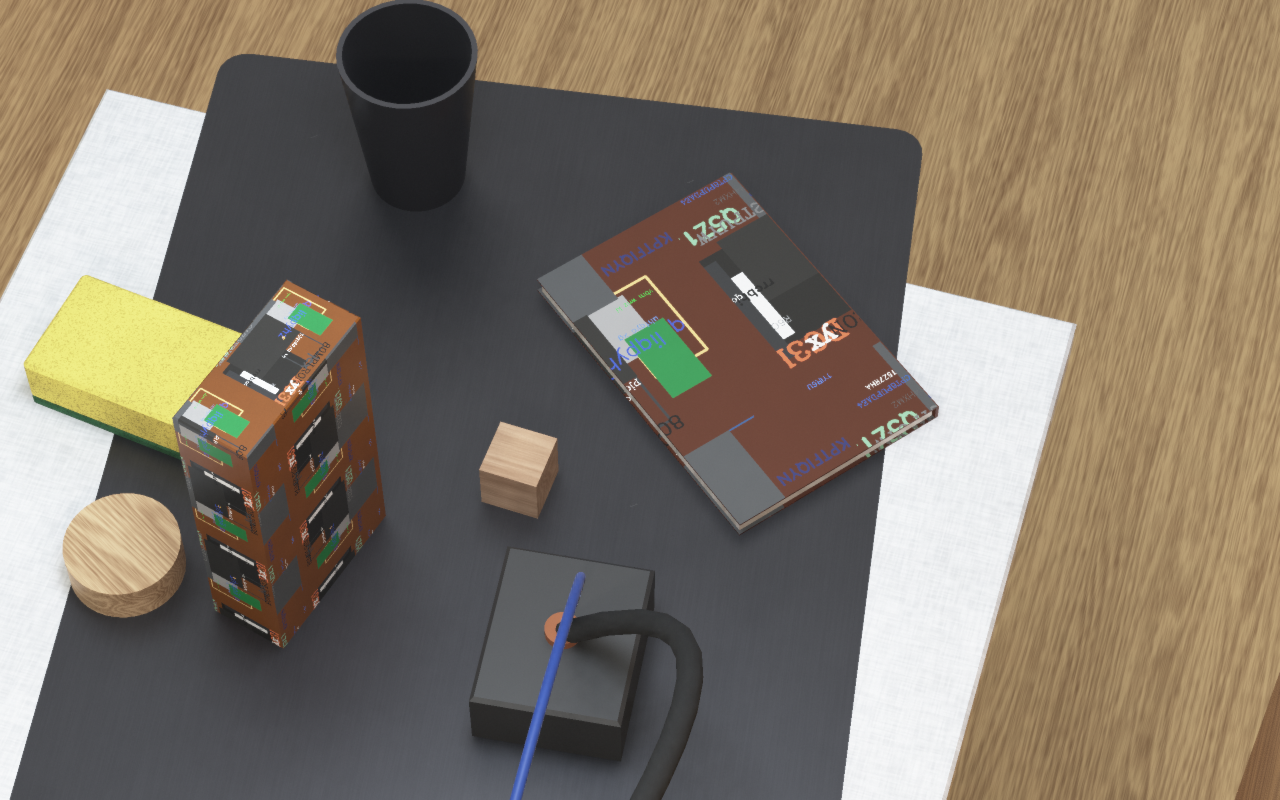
(1) Taking 6 ft as the threshold, is the spot at (775, 51) beyond it from the camera?
1. Yes
2. No
Solution: 1. Yes
(2) Compute the depth of the box at (283, 462) in camera coordinates.
1. 2.8 ft
2. 4.7 ft
3. 8.1 ft
4. 1.6 ft
Solution: 2. 4.7 ft
(3) What's the camera depth reading for the book at (736, 352)?
1. 21.0 ft
2. 5.4 ft
3. 10.6 ft
4. 2.7 ft
Solution: 2. 5.4 ft
(4) distance camera the sponge at (123, 362)
1. 22.6 ft
2. 10.9 ft
3. 5.3 ft
Solution: 3. 5.3 ft
(5) what's the real distance the book at (736, 352) to the box at (283, 462)
1. 2.1 ft
2. 1.0 ft
Solution: 2. 1.0 ft
(6) distance from camera to the spot at (453, 27)?
1. 5.4 ft
2. 9.0 ft
Solution: 1. 5.4 ft
